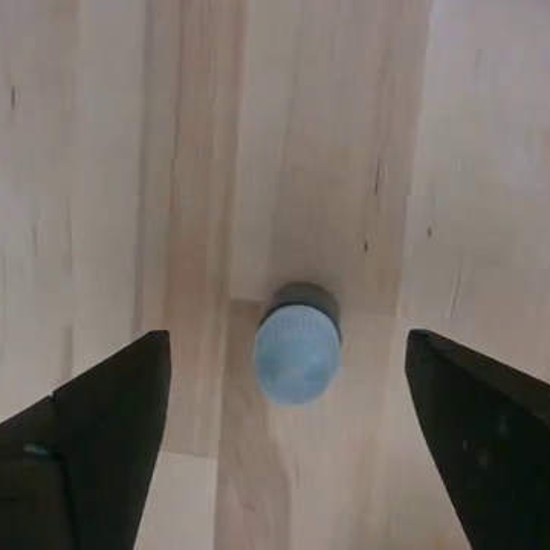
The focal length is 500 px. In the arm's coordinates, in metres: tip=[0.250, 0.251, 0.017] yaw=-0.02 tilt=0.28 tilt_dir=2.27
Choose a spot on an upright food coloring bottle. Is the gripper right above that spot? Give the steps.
Upright food coloring bottle: at (297, 350)
Going straight down, the gripper lands at: (300, 360)
Gap right in the image: about 0.001 m
Gap up in the image: about 0.007 m
Image right, in the arm's axes = (cos(yaw), sin(yaw)) = (cos(-0.02), sin(-0.02)) = (1.000, -0.020)
Image up, in the arm's axes = (-sin(yaw), cos(yaw)) = (0.020, 1.000)
Move = gap right * image right + gap up * image up = 0.001 * (1.000, -0.020) + 0.007 * (0.020, 1.000) = (0.001, 0.007) m
Target = tip + move = (0.250, 0.251) + (0.001, 0.007) = (0.251, 0.258) m
Length of the move = sqrt(0.001^2 + 0.007^2) = 0.007 m
Lined up (within 0.02 m)? 0.007 < 0.02, so yes
